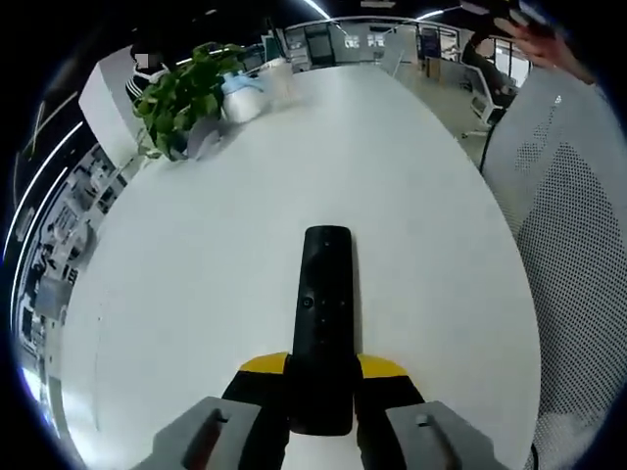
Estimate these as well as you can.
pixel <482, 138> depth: 1.400 m
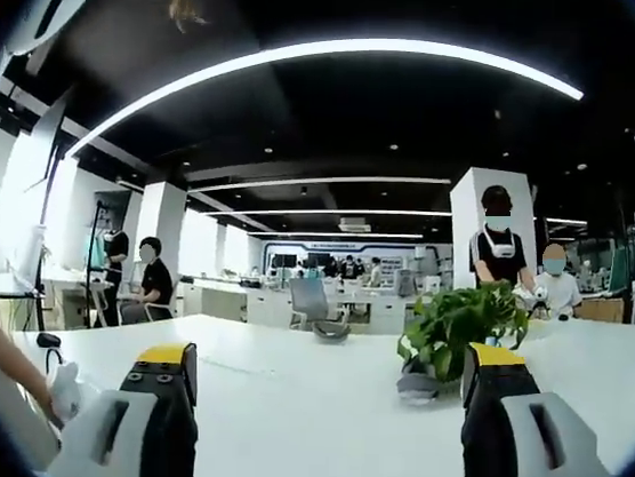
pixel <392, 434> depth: 0.334 m
